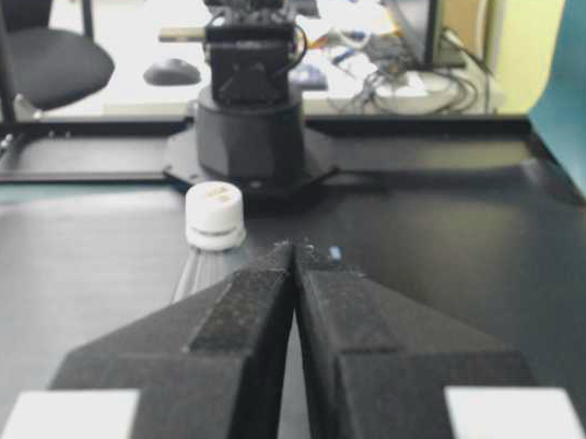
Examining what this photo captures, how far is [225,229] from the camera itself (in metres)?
0.386

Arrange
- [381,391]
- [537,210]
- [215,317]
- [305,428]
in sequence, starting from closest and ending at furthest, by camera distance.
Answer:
[381,391] < [215,317] < [305,428] < [537,210]

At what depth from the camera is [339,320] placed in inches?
3.98

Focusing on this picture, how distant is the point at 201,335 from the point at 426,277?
1.923ft

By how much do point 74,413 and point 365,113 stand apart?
102.0cm

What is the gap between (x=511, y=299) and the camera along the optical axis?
0.633 metres

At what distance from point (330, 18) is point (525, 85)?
61.9 cm

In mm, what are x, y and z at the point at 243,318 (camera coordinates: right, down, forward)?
(-7, 14, 103)

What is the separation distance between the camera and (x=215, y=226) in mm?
382

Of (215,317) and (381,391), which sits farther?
(215,317)

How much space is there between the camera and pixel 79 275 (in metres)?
0.673

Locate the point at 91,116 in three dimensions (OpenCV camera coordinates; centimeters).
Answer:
(-27.7, -14.2, 98.0)

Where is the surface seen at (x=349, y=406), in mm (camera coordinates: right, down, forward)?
(6, 21, 80)

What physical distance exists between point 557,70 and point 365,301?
83.1 centimetres

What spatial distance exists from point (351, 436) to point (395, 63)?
117.8 centimetres

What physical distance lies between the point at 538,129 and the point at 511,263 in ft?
0.990

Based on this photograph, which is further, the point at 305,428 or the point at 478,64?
the point at 478,64

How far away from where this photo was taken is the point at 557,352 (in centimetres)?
57.1

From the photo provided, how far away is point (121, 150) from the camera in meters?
0.923

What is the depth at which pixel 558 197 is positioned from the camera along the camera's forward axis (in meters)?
0.800

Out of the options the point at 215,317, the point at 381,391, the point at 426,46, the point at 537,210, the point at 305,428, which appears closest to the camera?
the point at 381,391

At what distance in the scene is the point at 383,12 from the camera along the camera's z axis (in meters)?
1.525

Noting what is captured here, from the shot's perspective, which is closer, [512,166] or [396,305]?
[396,305]
